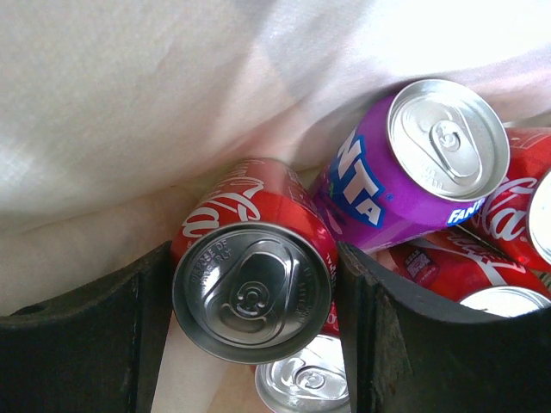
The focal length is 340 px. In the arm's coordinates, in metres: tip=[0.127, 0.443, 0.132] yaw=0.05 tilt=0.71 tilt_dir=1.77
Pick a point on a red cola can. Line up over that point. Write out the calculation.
Red cola can: at (251, 285)
Where the gripper would land: (257, 247)
Gap right in the image ~ 0.005 m
Gap up in the image ~ 0.000 m
Image right, in the arm's axes = (cos(yaw), sin(yaw)) = (cos(0.05), sin(0.05)) = (0.999, 0.050)
Image up, in the arm's axes = (-sin(yaw), cos(yaw)) = (-0.050, 0.999)
Move = gap right * image right + gap up * image up = 0.005 * (0.999, 0.050) + 0.000 * (-0.050, 0.999) = (0.005, 0.000) m
Goal = tip + move = (0.127, 0.443) + (0.005, 0.000) = (0.132, 0.443) m
Distance to move = sqrt(0.005**2 + 0.000**2) = 0.005 m
Already lined up (within 0.02 m)? 0.005 < 0.02, so yes
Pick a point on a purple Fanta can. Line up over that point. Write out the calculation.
Purple Fanta can: at (405, 172)
Where the gripper would land: (257, 247)
Gap right in the image ~ 0.060 m
Gap up in the image ~ 0.034 m
Image right, in the arm's axes = (cos(yaw), sin(yaw)) = (cos(0.05), sin(0.05)) = (0.999, 0.050)
Image up, in the arm's axes = (-sin(yaw), cos(yaw)) = (-0.050, 0.999)
Move = gap right * image right + gap up * image up = 0.060 * (0.999, 0.050) + 0.034 * (-0.050, 0.999) = (0.058, 0.037) m
Goal = tip + move = (0.127, 0.443) + (0.058, 0.037) = (0.185, 0.480) m
Distance to move = sqrt(0.058**2 + 0.037**2) = 0.069 m
Already lined up (within 0.02 m)? 0.069 >= 0.02, so no
